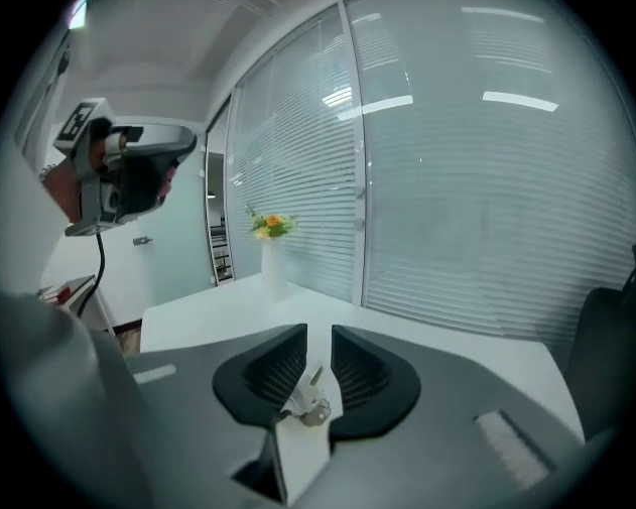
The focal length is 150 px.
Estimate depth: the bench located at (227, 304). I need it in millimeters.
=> 503 mm
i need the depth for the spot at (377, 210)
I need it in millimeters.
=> 423 mm
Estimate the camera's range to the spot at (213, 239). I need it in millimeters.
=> 1982 mm
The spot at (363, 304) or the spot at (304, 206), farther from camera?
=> the spot at (304, 206)
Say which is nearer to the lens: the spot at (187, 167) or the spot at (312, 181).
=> the spot at (312, 181)
